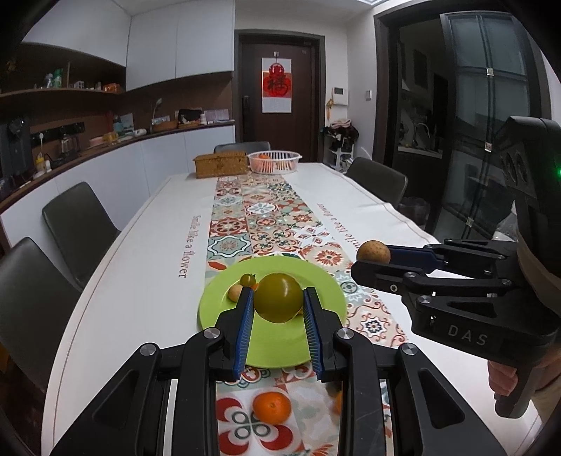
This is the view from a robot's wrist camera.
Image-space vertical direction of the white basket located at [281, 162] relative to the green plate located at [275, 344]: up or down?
Up.
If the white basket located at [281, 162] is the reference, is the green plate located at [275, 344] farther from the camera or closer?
Closer.
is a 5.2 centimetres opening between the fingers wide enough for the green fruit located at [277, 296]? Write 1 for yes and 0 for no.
1
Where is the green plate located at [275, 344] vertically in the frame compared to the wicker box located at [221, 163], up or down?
Down.
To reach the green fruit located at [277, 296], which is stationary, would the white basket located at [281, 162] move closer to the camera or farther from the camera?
Closer.
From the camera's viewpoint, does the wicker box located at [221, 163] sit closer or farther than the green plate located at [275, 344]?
Farther.
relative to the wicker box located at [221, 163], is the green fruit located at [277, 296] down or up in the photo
Down.
